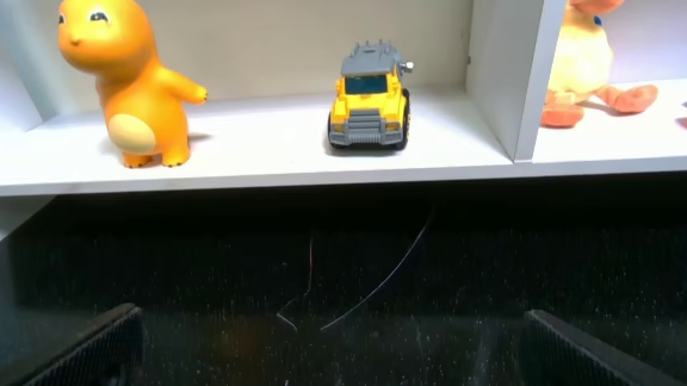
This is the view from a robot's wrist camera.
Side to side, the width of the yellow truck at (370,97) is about 5.7 centimetres.
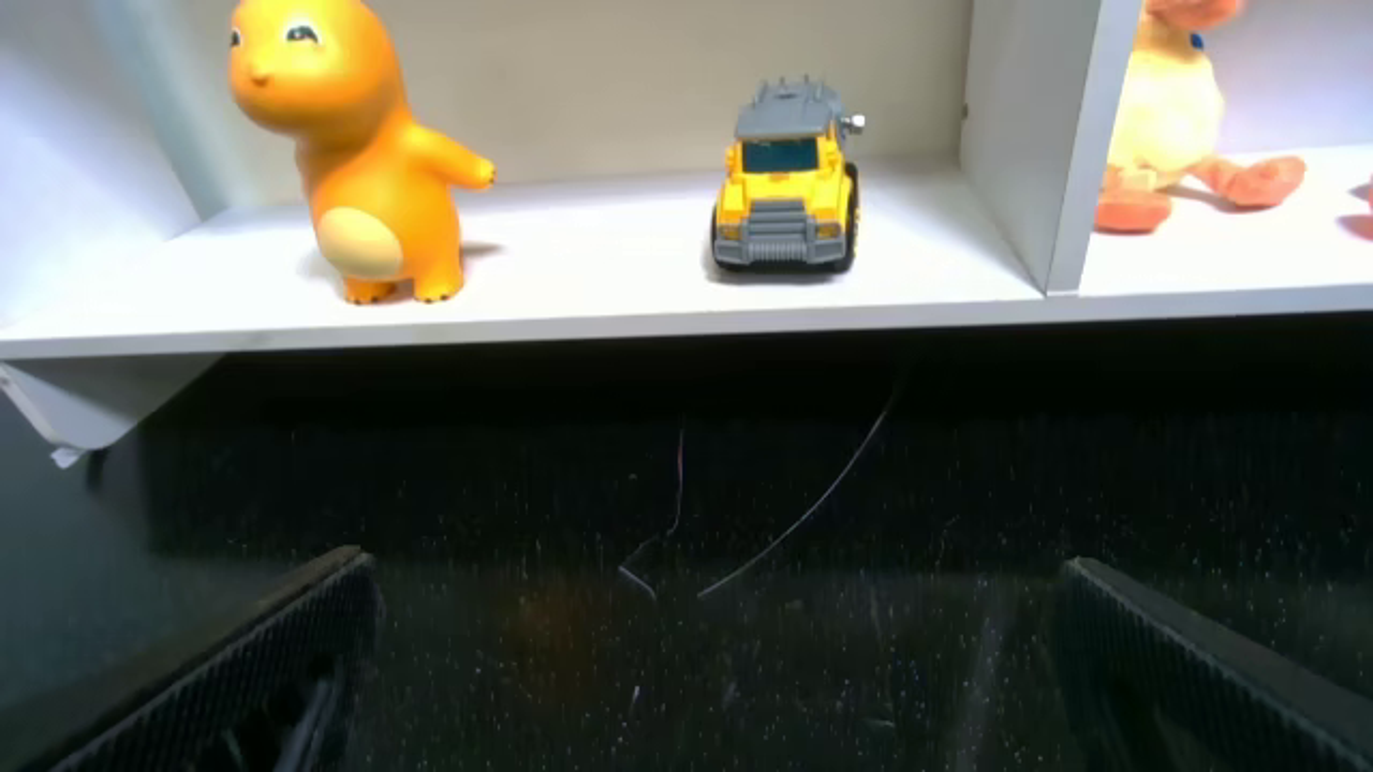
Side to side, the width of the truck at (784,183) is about 5.6 centimetres.
